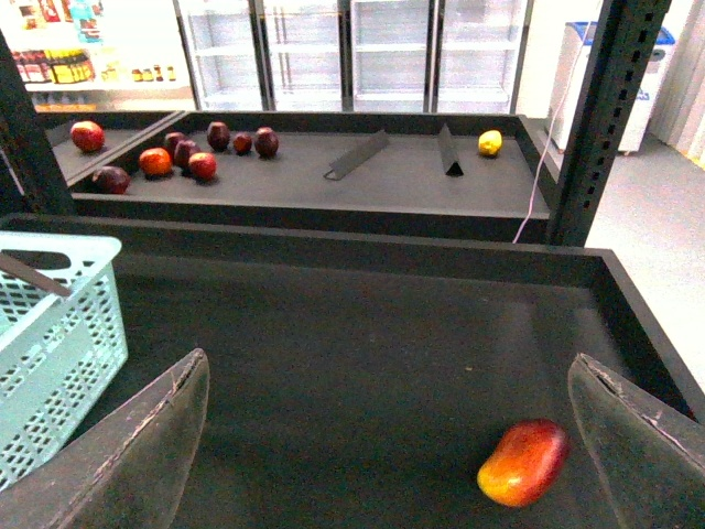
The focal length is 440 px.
1. how far away is the orange-red fruit near 525,461 from the camera in this shot
446mm
